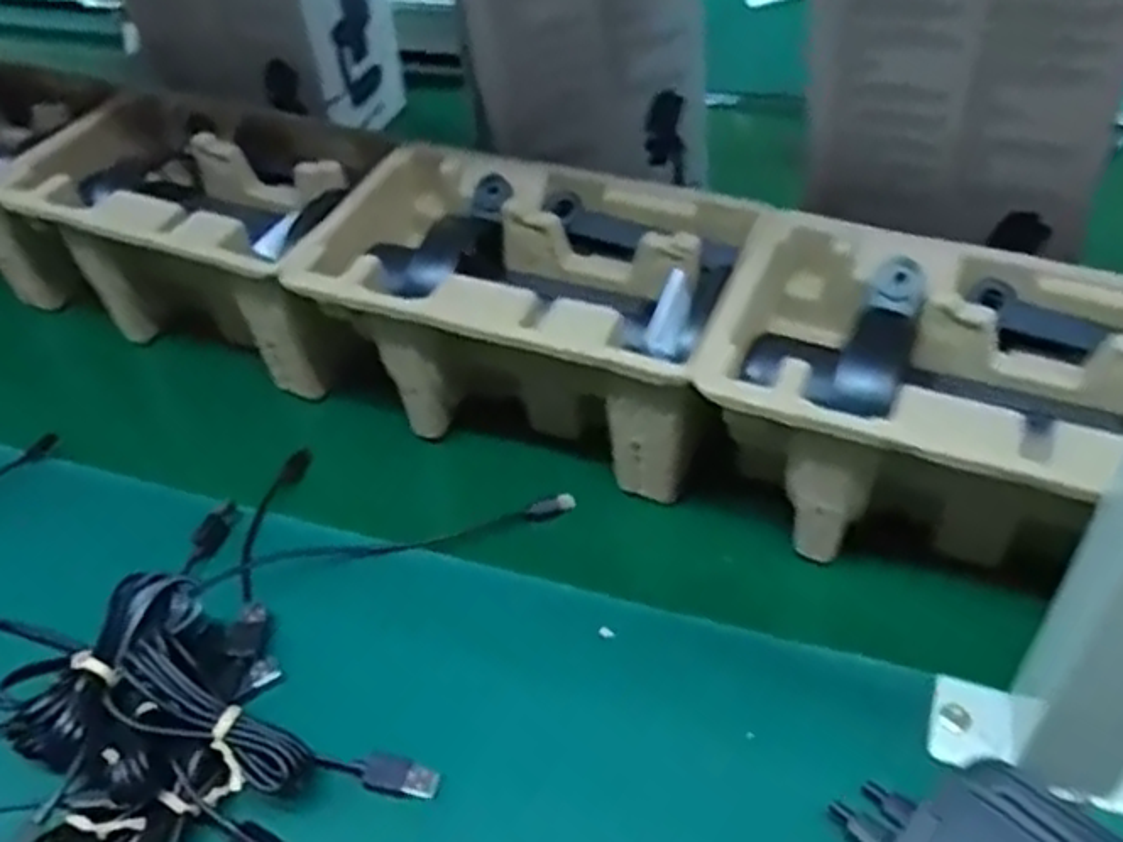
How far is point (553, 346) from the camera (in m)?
0.497
